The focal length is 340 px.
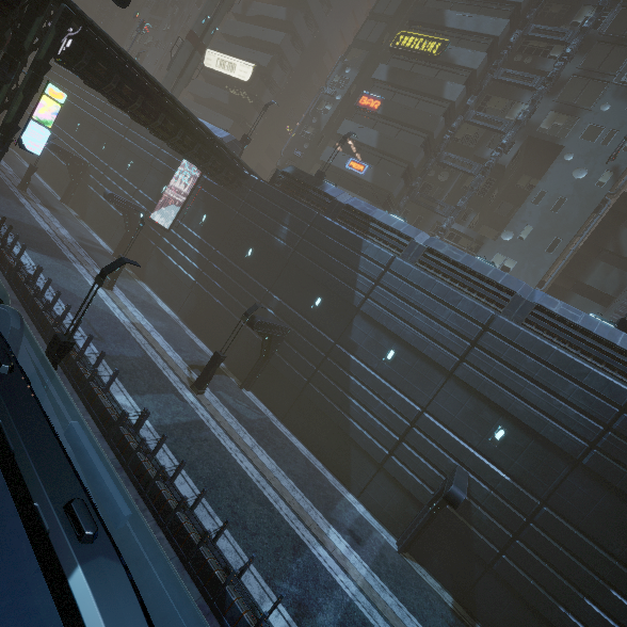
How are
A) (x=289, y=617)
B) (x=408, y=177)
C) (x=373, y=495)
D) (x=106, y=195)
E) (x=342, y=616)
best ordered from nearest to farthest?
(x=289, y=617) → (x=342, y=616) → (x=373, y=495) → (x=106, y=195) → (x=408, y=177)

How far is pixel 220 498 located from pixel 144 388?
6.26m

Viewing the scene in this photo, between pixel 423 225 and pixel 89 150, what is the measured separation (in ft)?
115

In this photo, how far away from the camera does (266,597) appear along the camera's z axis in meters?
10.00

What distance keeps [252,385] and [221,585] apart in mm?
13176

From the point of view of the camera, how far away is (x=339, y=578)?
40.7ft

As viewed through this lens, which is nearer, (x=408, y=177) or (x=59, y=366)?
(x=59, y=366)

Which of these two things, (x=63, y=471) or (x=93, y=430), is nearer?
(x=63, y=471)

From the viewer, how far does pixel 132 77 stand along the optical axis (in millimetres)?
16564

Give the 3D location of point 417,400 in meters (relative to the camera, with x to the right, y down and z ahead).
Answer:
(5.36, 4.50, 17.69)

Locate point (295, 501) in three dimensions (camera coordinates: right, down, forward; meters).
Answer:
(-0.78, 8.20, 14.76)

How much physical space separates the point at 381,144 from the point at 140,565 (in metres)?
33.7

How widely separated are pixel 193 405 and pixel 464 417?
13218 millimetres

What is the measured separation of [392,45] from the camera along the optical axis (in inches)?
1289

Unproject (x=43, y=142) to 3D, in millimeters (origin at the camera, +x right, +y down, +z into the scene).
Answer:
(-12747, -8060, 15951)

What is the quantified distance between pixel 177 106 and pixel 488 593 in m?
29.1

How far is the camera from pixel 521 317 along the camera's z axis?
16.6 m

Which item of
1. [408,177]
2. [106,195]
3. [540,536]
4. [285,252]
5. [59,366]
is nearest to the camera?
[59,366]

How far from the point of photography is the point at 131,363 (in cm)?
1663

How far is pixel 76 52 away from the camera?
48.5 feet

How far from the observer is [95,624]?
9.57ft

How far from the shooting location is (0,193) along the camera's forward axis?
2648cm

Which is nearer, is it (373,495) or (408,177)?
(373,495)
